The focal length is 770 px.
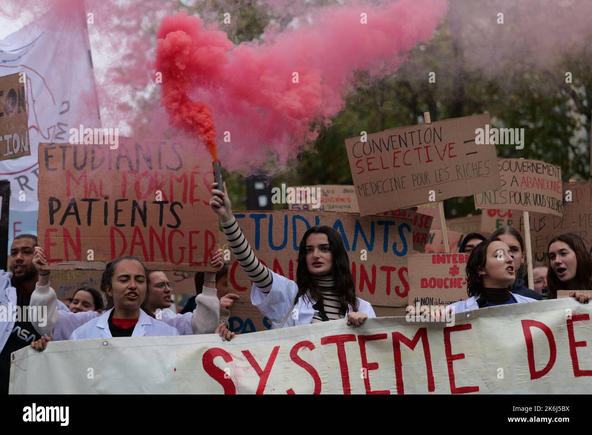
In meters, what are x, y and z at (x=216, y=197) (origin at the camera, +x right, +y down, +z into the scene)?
(-0.47, -0.12, 4.51)

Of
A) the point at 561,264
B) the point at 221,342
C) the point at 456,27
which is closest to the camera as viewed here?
the point at 221,342

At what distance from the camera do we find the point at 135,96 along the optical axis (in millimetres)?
5223

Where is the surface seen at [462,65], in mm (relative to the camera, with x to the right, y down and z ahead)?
(2018, -1847, 9305)

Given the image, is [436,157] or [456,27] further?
[456,27]

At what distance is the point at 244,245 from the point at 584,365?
196 cm

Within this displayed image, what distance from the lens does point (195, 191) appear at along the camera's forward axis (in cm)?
523

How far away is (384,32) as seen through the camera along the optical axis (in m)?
5.32

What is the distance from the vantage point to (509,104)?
46.8ft

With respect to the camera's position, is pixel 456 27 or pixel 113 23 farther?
pixel 456 27

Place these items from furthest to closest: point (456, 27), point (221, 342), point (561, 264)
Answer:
1. point (456, 27)
2. point (561, 264)
3. point (221, 342)

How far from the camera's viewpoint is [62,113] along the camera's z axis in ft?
22.3

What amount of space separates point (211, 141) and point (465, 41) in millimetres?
4083

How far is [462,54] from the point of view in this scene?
27.9 feet

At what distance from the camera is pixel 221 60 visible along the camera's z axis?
16.1 ft

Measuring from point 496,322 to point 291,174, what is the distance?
9.65 ft

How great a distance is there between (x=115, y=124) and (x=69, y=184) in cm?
55

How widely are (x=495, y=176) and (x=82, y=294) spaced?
11.0 ft

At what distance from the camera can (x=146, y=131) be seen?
5.30 m

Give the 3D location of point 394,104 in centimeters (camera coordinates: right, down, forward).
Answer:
(176, -201, 1366)

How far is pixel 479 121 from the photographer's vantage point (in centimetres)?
560

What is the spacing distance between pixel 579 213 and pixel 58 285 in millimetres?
5033

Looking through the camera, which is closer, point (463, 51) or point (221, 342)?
point (221, 342)
